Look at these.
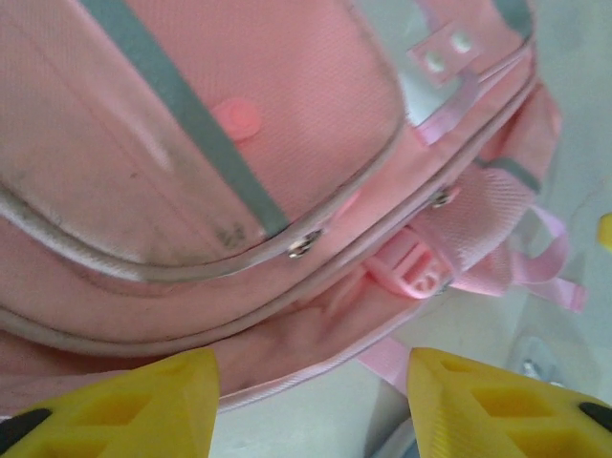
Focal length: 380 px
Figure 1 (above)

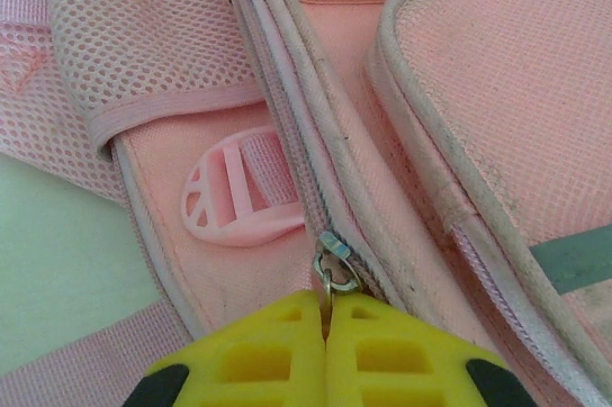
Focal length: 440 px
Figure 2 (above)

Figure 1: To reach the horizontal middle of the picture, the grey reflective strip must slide right.
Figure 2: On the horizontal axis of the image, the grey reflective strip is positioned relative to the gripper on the right.
